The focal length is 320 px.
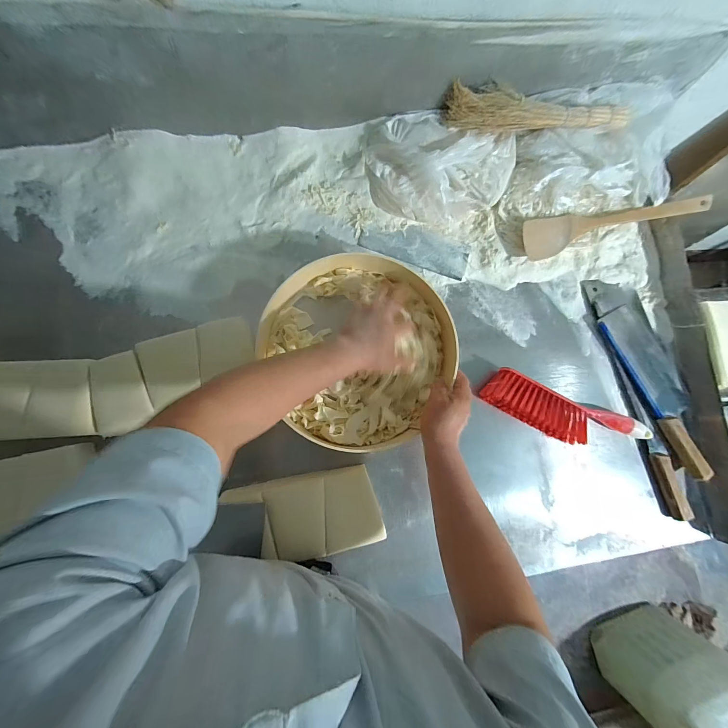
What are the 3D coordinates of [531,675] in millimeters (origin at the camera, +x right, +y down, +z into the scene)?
(134, 249, 252)

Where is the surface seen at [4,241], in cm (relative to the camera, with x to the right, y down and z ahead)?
(-54.7, -18.6, 47.9)

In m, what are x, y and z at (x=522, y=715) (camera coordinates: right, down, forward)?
(0.109, 0.242, 0.217)

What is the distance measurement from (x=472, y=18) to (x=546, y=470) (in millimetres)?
669

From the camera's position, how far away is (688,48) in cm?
48.1

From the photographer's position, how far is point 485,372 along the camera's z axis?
1.835 feet

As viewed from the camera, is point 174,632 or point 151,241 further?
point 151,241

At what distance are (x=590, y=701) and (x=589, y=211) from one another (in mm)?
1575

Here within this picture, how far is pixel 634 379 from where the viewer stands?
564 millimetres

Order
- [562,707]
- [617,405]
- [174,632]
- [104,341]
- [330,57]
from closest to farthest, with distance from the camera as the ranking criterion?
[174,632] → [562,707] → [330,57] → [104,341] → [617,405]

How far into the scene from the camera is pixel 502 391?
1.660ft

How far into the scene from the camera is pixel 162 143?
50.5 cm

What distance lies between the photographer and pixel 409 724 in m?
0.195

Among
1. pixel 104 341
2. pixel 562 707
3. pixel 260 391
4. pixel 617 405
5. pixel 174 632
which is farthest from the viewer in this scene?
pixel 617 405

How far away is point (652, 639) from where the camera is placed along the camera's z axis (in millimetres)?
1095

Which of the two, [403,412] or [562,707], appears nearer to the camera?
[562,707]

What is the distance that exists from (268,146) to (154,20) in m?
0.185

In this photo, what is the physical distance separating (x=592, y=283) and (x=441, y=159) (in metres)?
0.368

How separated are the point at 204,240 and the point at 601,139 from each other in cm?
68.8

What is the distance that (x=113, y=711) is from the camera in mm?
125

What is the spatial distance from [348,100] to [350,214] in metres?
0.166

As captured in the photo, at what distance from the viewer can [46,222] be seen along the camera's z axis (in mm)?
491

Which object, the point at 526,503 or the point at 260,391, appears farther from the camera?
the point at 526,503
